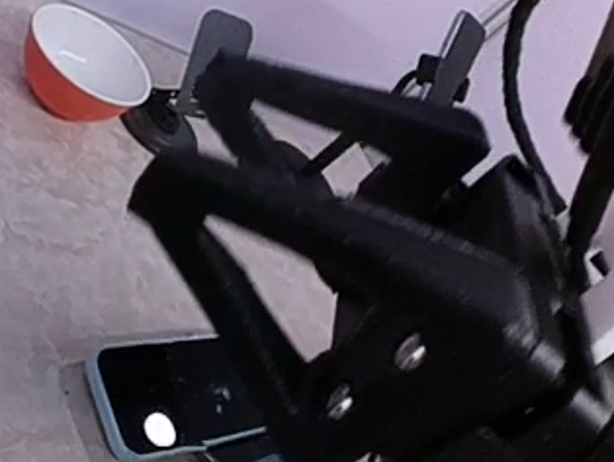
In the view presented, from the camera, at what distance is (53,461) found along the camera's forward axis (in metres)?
0.35

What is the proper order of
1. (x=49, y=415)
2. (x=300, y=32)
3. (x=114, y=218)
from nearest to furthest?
1. (x=49, y=415)
2. (x=114, y=218)
3. (x=300, y=32)

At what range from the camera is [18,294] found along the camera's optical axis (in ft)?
1.32

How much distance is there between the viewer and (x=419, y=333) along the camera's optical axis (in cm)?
13.1

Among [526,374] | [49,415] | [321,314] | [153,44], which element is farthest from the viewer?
[153,44]

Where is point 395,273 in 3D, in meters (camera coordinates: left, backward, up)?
(-0.016, -0.127, -0.008)

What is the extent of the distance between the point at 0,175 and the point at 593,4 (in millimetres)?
858

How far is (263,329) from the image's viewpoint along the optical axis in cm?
14.8

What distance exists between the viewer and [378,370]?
137 mm

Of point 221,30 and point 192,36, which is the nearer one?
point 221,30

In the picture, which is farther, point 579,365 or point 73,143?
point 73,143

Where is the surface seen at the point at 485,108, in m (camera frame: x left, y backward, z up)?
(-0.274, -1.022, 0.185)

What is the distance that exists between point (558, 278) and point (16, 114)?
0.46 meters

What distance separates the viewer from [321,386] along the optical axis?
0.15 meters

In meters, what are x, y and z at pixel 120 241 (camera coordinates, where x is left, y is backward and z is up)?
(0.140, -0.508, -0.008)

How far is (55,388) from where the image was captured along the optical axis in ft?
1.25

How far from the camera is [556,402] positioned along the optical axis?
0.14 meters

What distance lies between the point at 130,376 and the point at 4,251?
116mm

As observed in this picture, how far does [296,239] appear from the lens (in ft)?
0.43

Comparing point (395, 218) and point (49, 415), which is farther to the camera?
point (49, 415)

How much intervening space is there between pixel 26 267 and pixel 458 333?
36.1 centimetres

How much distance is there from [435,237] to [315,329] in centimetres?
52.2

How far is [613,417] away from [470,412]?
2.22 inches
